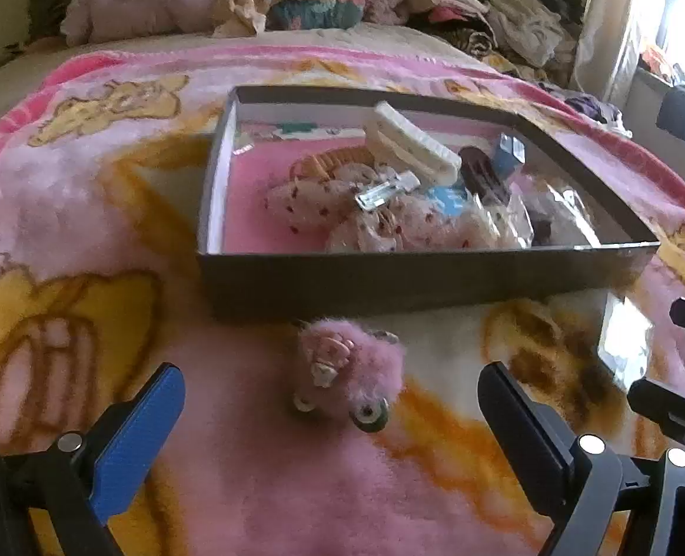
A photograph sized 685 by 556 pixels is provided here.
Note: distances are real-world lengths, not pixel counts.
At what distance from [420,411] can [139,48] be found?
1048mm

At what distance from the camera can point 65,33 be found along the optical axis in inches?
33.70

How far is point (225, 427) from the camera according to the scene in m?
0.118

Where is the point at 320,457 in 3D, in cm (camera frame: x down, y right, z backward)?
(6.3, -0.7, -11.6)

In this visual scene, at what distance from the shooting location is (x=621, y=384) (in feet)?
0.452

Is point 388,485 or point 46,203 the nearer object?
point 388,485

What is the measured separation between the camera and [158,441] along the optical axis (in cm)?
8.5

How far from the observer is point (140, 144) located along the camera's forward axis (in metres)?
0.258

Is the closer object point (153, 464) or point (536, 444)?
point (536, 444)

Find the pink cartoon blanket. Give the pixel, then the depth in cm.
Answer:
(35, 223), 17.6 cm

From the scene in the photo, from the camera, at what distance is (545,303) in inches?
7.16

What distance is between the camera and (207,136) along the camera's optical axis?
27.9cm

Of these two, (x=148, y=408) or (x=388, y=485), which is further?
(x=388, y=485)

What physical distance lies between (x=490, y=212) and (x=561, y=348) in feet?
0.273

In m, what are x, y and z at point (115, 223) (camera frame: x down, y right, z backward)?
(-0.032, -0.136, -0.186)

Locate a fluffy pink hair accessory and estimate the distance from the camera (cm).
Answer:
[346,369], 11.2 cm

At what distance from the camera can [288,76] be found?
42.6cm

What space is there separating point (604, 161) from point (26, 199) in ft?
2.150

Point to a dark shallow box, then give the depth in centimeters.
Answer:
[388,289], 15.1 centimeters

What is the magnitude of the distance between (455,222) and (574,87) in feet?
5.924
